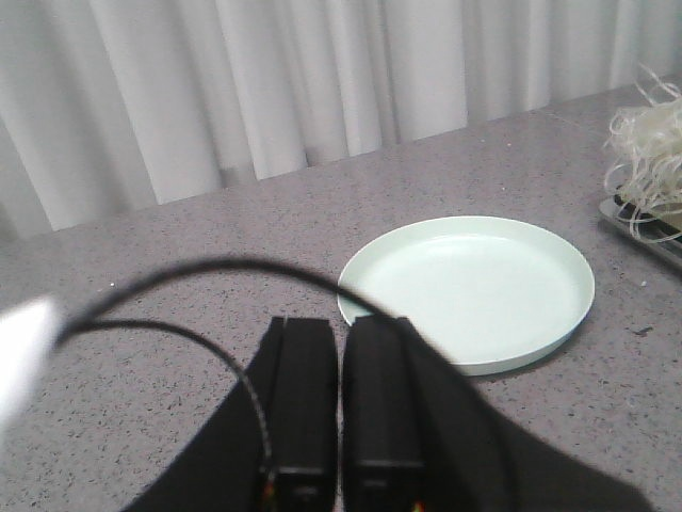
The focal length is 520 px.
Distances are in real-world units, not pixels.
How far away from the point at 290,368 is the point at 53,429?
350 mm

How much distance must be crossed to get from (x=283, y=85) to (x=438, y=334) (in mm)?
430

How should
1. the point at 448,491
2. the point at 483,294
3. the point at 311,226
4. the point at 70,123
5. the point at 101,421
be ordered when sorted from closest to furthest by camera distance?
the point at 448,491 < the point at 101,421 < the point at 483,294 < the point at 311,226 < the point at 70,123

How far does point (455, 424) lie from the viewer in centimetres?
7.4

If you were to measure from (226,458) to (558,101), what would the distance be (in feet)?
2.70

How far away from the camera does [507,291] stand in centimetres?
40.0

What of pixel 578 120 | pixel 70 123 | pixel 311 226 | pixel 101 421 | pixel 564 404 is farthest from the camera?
pixel 578 120

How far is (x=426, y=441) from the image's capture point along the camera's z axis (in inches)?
3.04

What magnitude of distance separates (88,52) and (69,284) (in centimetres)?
27.8

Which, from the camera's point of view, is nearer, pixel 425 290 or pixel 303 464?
pixel 303 464

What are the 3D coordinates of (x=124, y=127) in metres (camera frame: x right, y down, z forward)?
(-0.279, -0.134, 0.673)

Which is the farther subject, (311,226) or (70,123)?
(70,123)

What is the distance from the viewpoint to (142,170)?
69.9 centimetres

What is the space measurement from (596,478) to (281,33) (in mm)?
669

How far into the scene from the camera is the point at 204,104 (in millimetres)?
681

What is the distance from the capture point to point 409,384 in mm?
90

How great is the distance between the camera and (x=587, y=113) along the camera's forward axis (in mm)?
724

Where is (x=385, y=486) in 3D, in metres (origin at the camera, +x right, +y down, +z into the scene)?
(0.006, 0.036, 0.076)

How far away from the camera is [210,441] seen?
7.0 centimetres

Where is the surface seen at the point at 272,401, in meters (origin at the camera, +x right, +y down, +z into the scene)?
(-0.011, 0.026, 0.082)

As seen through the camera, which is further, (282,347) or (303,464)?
(282,347)

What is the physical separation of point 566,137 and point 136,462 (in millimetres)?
594

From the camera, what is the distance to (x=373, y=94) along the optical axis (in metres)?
0.70
